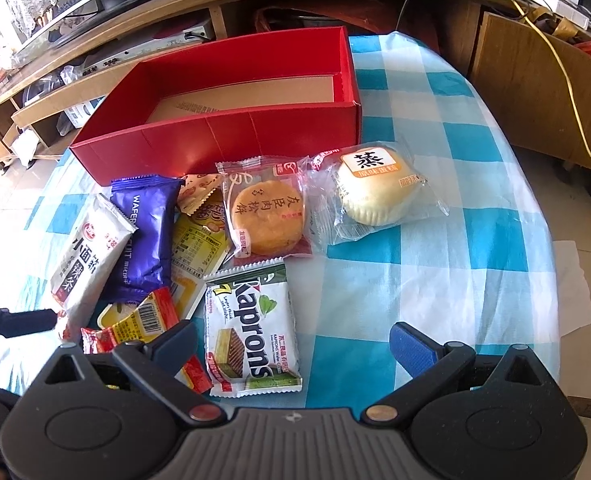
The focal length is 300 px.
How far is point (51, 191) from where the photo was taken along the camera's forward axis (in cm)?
30.8

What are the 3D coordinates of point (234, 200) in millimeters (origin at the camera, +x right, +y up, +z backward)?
(-44, 28, -212)

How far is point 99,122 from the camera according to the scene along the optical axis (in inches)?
10.58

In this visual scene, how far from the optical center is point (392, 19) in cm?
39.0

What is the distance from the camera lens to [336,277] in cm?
20.5

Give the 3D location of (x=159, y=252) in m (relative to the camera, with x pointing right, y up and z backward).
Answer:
(-0.096, -0.008, -0.196)

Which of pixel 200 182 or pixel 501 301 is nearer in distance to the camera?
pixel 501 301

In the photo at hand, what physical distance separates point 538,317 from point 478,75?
369 mm

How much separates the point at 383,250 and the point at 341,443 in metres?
0.177

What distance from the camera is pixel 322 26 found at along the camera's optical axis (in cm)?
42.3

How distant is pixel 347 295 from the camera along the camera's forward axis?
198 millimetres

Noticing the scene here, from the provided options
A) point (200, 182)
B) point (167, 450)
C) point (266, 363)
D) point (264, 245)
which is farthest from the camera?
point (200, 182)

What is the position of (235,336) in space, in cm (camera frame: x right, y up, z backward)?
(-3.7, -5.9, -17.5)

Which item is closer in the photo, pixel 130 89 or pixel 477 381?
pixel 477 381

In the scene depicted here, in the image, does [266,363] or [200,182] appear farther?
[200,182]

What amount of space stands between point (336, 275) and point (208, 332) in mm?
94

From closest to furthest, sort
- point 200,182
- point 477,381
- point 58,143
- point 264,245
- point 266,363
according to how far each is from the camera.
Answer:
point 477,381
point 266,363
point 264,245
point 200,182
point 58,143

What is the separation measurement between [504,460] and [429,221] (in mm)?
203

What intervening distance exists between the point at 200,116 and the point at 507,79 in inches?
17.37

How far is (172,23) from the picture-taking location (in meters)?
0.413

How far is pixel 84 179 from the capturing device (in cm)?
30.3

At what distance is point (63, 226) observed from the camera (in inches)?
10.58
